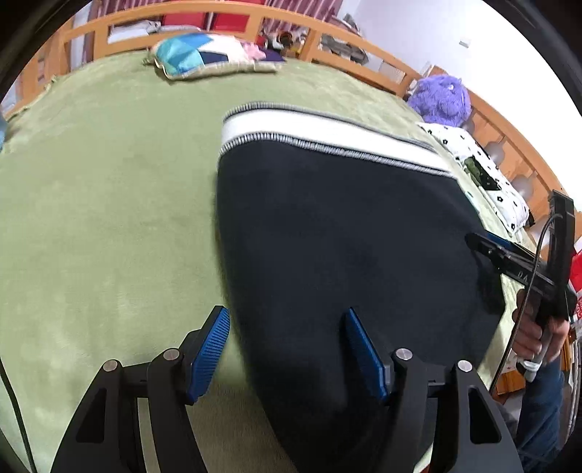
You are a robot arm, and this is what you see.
camera range to point (286, 360) ... 101 millimetres
depth to point (373, 191) ... 177 millimetres
point (444, 341) range from camera ... 130 millimetres
